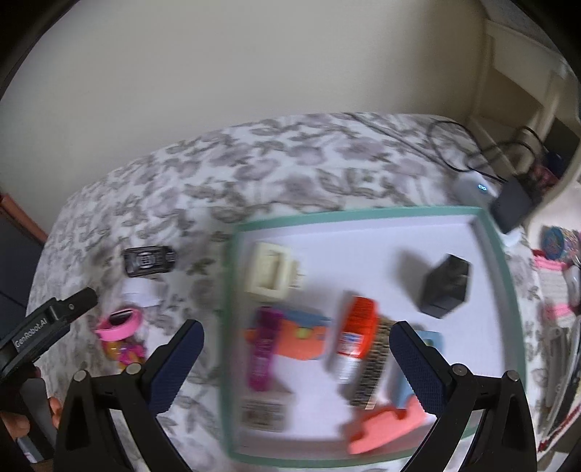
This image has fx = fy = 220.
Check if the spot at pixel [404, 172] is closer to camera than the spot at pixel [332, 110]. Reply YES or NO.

YES

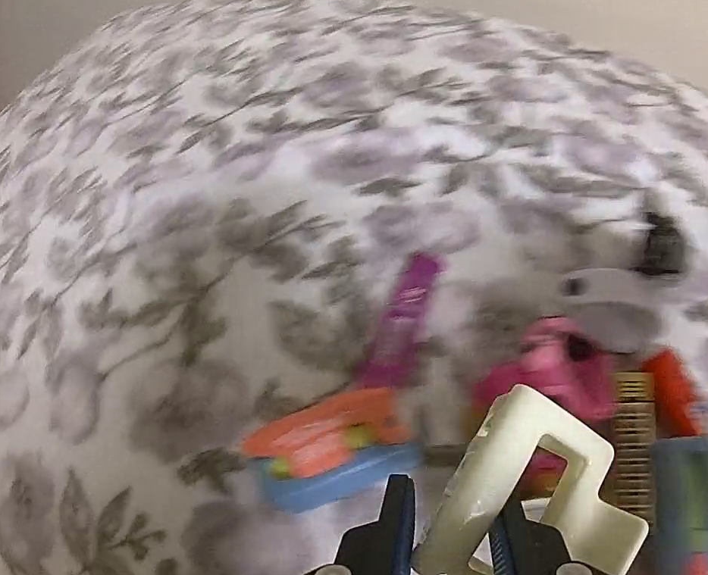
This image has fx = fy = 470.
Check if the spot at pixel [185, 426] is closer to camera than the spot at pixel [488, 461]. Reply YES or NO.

NO

